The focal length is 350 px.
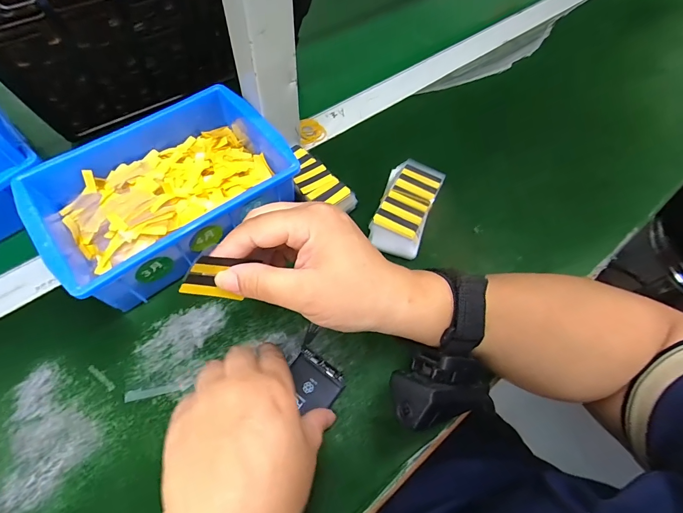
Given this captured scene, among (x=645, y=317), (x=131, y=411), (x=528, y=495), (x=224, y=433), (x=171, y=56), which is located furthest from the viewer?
(x=171, y=56)

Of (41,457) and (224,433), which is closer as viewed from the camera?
(224,433)

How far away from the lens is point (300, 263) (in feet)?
0.645

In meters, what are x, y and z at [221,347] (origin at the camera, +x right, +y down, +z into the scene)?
(-0.098, 0.074, 0.286)

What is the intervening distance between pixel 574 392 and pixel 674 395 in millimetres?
53

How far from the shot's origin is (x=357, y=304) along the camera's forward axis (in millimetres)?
191

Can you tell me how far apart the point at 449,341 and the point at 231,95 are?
0.960ft

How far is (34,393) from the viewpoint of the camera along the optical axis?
0.262m

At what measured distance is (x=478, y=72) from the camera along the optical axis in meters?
0.473

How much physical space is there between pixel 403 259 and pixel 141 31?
0.992ft

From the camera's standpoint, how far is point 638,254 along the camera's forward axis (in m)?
0.886

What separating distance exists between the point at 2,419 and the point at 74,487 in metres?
0.077

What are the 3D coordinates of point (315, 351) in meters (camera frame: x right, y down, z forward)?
(-0.022, 0.078, 0.286)

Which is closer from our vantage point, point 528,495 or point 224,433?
point 224,433

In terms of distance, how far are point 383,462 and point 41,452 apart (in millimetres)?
241

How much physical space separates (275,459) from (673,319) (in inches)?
11.20

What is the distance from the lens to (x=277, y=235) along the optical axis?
19.0 cm

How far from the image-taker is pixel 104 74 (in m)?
0.327

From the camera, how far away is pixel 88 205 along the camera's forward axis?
309mm

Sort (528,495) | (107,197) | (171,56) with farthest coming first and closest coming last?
(171,56)
(107,197)
(528,495)

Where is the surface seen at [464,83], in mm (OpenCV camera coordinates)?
(163, -230, 466)

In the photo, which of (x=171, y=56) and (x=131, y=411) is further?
(x=171, y=56)

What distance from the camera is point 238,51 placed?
29.8 centimetres
